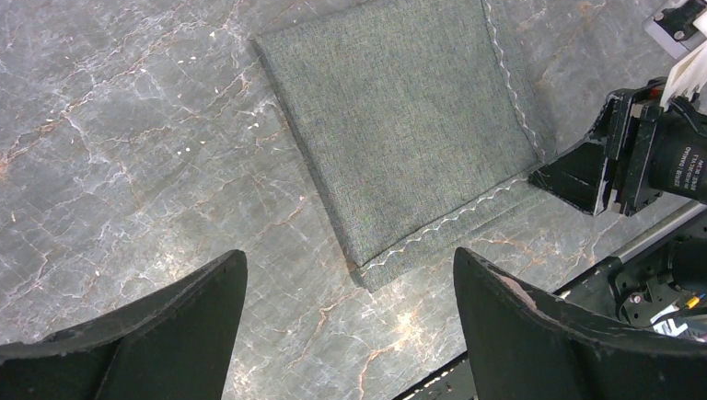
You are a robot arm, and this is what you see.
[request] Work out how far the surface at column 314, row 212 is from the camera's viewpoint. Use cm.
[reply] That's 36.1 cm.
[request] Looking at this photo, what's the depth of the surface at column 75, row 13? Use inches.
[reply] About 12.3 in from the camera.
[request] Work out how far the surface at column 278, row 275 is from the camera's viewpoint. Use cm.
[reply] The surface at column 278, row 275 sits about 35.1 cm away.
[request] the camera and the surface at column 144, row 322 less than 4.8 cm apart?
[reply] No
